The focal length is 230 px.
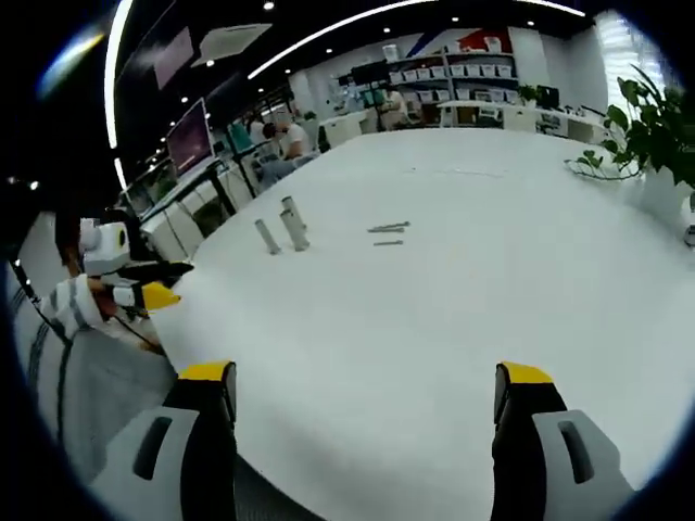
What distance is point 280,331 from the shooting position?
23.7 centimetres

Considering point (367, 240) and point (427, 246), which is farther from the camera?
point (367, 240)

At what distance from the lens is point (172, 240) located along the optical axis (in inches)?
61.58

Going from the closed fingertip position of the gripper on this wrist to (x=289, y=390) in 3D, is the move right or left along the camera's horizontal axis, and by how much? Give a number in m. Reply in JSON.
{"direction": "left", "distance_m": 0.067}

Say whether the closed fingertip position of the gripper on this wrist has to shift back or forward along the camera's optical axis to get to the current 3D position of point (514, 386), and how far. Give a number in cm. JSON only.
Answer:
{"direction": "back", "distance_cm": 7.2}

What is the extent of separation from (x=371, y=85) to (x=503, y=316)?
4.168 m

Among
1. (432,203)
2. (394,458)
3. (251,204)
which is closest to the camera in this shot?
(394,458)

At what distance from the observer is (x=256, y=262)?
0.363 meters

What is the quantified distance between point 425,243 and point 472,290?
9.6cm

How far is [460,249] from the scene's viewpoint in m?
0.261

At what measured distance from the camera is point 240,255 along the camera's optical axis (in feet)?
1.319

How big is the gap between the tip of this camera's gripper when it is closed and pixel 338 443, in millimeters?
77

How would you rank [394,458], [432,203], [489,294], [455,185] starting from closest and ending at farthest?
[394,458] < [489,294] < [432,203] < [455,185]

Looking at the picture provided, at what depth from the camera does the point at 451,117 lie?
3.547 meters

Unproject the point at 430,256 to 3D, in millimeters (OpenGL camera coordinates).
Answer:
(86, 11, -265)

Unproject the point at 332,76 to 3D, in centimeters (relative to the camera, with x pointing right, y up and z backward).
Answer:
(-60.2, 448.0, -408.1)

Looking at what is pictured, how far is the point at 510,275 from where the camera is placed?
20.9 cm

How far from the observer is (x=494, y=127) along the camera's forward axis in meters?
3.138

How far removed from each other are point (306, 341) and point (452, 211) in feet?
0.904

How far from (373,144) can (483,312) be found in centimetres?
81.6

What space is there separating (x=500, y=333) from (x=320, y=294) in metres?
0.195

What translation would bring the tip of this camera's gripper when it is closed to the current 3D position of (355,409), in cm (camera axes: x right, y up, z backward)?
(-0.6, -5.2, -3.1)

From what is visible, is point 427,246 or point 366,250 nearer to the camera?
point 427,246

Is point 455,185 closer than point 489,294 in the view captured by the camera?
No

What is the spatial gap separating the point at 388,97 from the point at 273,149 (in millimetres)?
2232

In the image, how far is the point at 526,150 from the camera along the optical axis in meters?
0.485

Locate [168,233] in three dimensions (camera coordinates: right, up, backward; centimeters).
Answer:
(-167.8, 28.1, -152.0)
